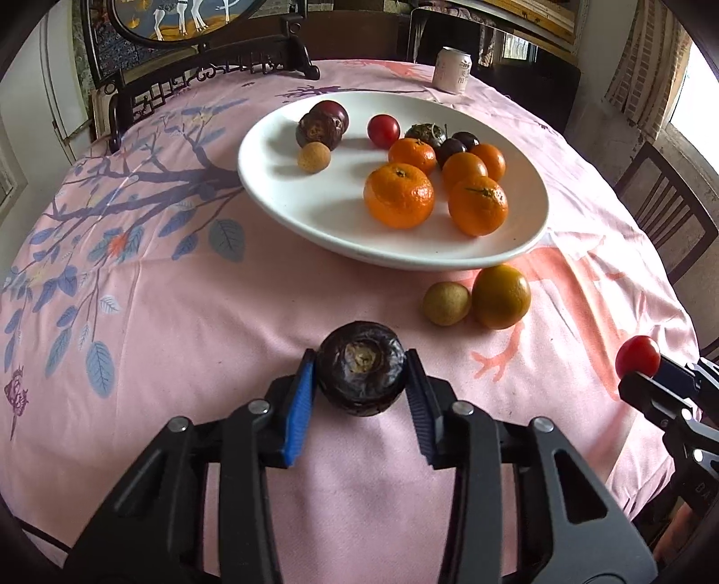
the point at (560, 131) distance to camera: 104.7 centimeters
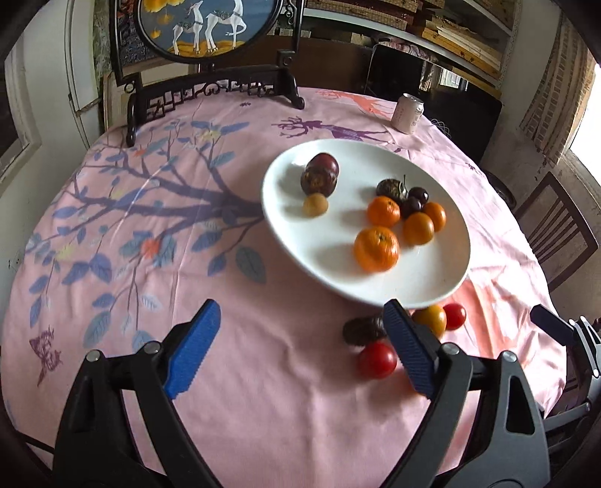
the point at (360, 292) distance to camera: 19.6 centimeters
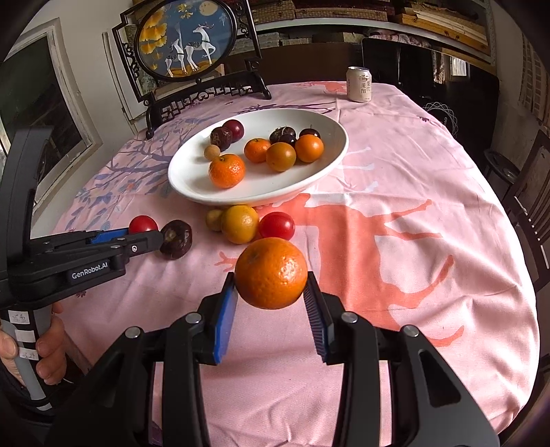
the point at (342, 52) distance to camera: 82.5 centimeters
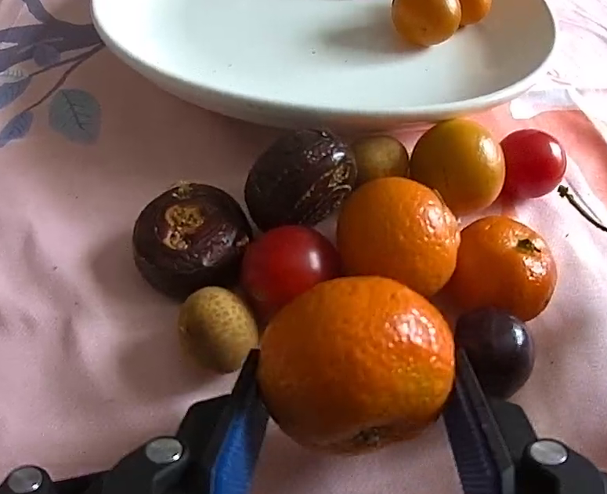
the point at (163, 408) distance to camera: 13.7 centimeters
